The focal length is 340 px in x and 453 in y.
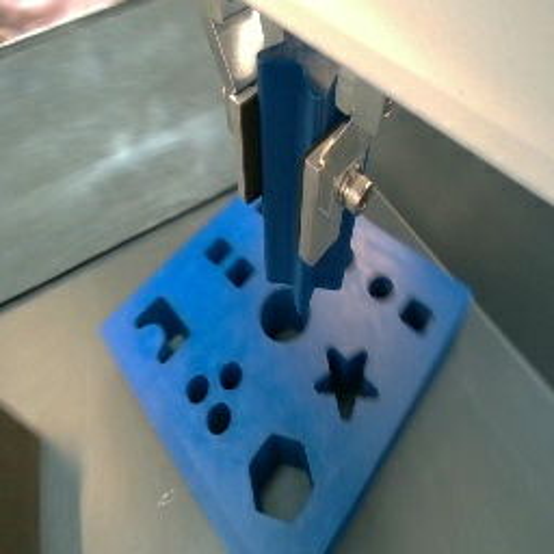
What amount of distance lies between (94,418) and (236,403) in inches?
6.20

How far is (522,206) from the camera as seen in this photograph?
27.1cm

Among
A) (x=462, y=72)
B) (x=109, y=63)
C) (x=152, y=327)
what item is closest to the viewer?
(x=462, y=72)

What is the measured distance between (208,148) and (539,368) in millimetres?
393

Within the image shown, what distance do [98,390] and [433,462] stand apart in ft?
1.00

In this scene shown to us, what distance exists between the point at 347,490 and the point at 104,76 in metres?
0.44

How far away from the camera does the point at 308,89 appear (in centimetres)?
11.1

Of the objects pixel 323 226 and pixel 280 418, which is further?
pixel 280 418

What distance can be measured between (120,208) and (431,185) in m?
0.36

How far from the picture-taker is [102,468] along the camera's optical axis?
290mm

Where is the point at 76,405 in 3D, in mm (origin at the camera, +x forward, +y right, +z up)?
(323, -187, -93)

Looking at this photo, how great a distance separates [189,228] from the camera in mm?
424

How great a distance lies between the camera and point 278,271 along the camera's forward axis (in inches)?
6.94

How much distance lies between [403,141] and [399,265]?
0.13 metres

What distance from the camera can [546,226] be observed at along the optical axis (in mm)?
258

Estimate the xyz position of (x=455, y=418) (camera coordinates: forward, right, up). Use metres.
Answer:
(0.272, 0.150, -0.087)

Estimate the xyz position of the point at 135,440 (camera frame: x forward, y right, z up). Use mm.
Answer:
(299, -121, -109)

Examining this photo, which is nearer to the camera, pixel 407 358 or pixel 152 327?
pixel 407 358

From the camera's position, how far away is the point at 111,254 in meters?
0.42

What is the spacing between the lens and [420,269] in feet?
0.94

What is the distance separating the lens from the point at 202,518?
0.857 ft

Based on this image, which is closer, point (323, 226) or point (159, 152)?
point (323, 226)

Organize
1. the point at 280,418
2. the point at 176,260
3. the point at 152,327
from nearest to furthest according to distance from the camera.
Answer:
the point at 280,418
the point at 152,327
the point at 176,260
